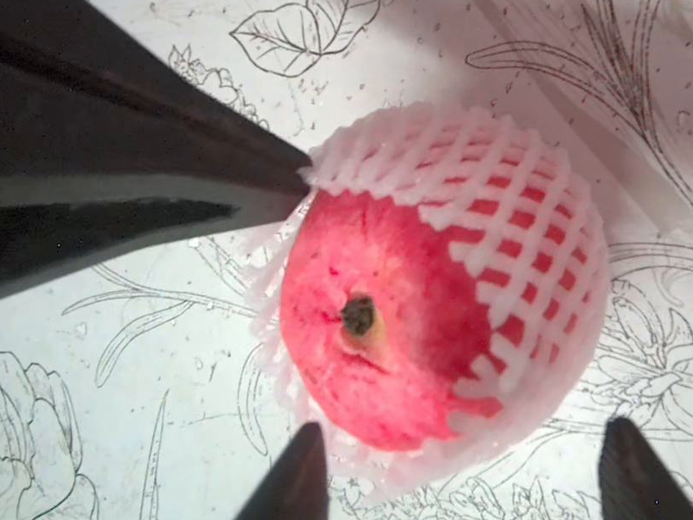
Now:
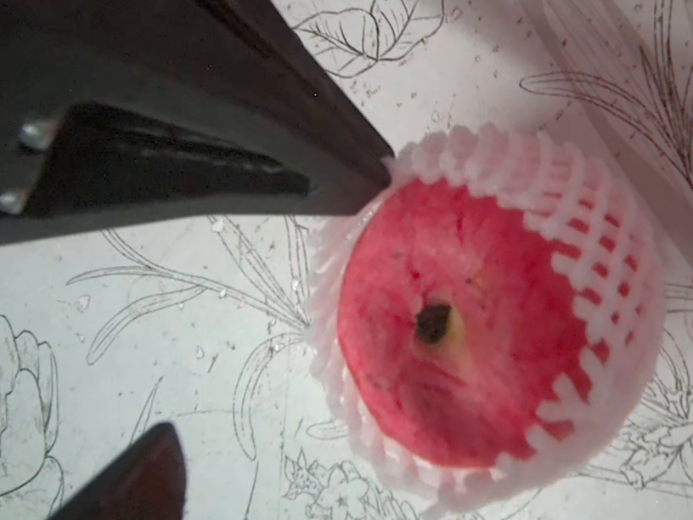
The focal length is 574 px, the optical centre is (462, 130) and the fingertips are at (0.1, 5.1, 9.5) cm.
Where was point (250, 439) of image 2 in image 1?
[260, 437]
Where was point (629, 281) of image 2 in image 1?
[551, 255]
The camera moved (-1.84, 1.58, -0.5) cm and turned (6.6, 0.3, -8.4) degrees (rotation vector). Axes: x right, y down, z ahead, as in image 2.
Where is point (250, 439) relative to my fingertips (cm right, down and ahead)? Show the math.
Match in image 1: (260, 437)
Lens distortion: small
With the camera's turn undone = (260, 437) rotated by (-6.6, -0.3, 8.4) degrees = (192, 492)
Shift in x = 192 - 250 = -58 px
Pixels from centre = 192 - 462 = -270 px
Depth = (focal length × move right - pixels from centre × move ahead) / shift = (574 × (-1.84) - (-270) × (-0.5)) / (-58) = (-1056.16 - 135) / (-58) = -1191.16 / (-58) = 20.5 cm
Right of the camera ≈ -7.5 cm
Down from the camera ≈ 10.3 cm
Offset = (right, down, depth) - fingertips = (-7.5, 10.3, 20.5) - (0.1, 5.1, 9.5) = (-7.6, 5.2, 11.0) cm
Would closing now pinch that exact spot? no
